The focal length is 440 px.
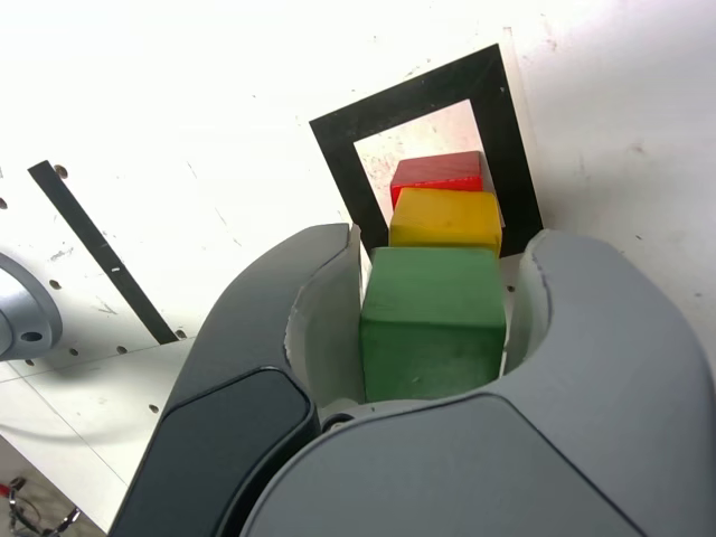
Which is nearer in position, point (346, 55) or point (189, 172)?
point (346, 55)

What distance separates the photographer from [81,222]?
0.960ft

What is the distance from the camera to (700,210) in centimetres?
21.1

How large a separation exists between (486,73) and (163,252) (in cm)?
22.4

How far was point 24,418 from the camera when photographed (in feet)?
1.44

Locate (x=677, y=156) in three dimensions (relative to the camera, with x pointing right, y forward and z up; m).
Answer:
(0.150, 0.201, 0.053)

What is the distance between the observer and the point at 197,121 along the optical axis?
240 millimetres

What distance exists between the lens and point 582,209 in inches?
8.75

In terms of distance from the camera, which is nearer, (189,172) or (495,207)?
(495,207)

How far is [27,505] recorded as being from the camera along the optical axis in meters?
2.05

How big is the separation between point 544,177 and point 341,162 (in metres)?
0.10

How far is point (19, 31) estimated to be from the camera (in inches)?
9.23

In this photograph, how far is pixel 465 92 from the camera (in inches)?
8.09

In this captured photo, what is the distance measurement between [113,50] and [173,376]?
24.0cm

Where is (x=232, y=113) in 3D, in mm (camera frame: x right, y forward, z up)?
(-66, 233, 83)

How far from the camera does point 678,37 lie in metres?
0.18

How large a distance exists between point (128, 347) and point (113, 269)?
0.249 ft

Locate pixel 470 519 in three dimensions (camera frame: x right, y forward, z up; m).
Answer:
(0.013, 0.049, -0.028)

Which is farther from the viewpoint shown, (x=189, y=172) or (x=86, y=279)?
(x=86, y=279)

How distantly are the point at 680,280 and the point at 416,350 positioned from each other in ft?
0.63

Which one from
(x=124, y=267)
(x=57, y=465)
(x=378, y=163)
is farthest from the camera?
(x=57, y=465)

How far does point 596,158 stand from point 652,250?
60 millimetres

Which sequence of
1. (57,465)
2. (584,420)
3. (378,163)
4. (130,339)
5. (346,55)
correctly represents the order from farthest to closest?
1. (57,465)
2. (130,339)
3. (378,163)
4. (346,55)
5. (584,420)
